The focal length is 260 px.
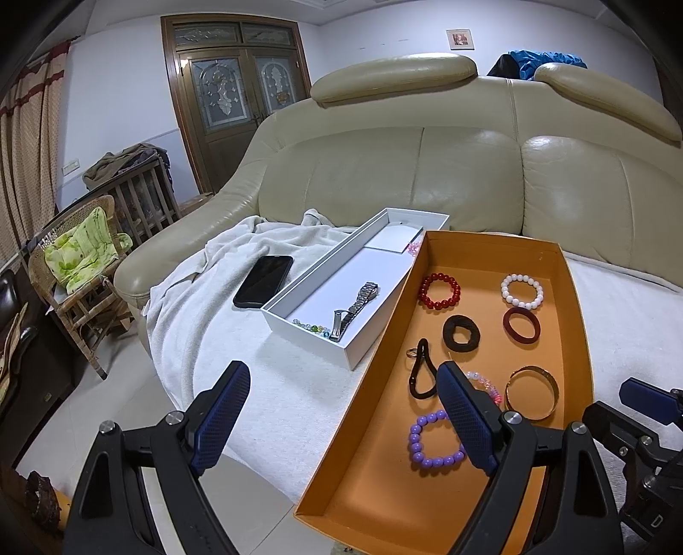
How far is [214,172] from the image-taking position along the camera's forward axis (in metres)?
2.44

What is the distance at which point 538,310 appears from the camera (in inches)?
10.36

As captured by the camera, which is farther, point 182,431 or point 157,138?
point 157,138

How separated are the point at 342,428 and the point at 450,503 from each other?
0.12 metres

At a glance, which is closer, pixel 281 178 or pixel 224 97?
pixel 281 178

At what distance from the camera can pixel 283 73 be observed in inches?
107.26

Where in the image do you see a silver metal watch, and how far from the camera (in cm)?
(354, 311), 33.7 cm

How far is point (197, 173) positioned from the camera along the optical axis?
7.399ft

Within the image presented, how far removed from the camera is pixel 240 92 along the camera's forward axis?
232.1cm

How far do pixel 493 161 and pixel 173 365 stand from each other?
727 mm

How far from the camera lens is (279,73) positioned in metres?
2.67

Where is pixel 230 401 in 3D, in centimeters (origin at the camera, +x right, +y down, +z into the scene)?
(-4.2, 4.1, 8.7)

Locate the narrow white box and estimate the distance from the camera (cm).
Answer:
(311, 281), 38.9 cm

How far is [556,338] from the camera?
22.6 centimetres

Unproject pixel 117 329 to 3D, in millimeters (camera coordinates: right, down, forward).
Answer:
(-1607, 262, 1363)

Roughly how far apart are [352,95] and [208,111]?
2.52 meters

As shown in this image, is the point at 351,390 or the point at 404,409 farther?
the point at 351,390

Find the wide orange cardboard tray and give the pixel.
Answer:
(574, 299)

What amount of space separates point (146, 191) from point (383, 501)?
6.596 ft

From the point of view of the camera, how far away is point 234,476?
73.3 centimetres
